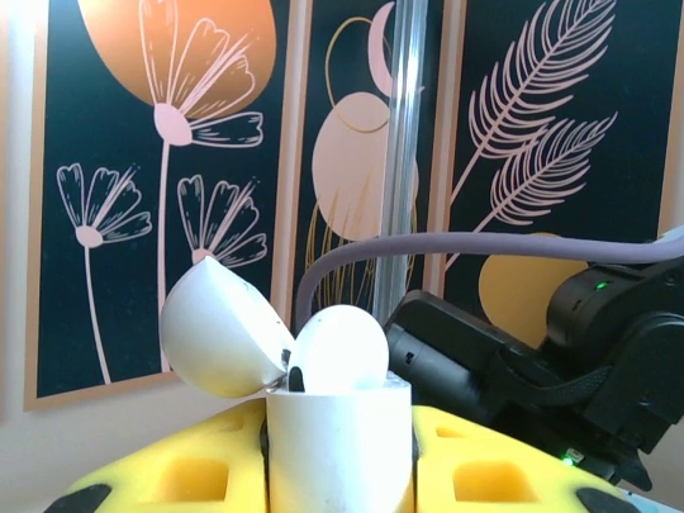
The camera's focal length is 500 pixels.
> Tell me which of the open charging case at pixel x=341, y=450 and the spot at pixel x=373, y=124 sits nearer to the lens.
The open charging case at pixel x=341, y=450.
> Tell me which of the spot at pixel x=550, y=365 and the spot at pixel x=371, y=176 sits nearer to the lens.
The spot at pixel x=550, y=365.
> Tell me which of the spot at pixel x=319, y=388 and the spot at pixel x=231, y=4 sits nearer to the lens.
The spot at pixel x=319, y=388.
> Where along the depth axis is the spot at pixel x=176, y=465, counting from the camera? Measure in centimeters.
7.3 centimeters.
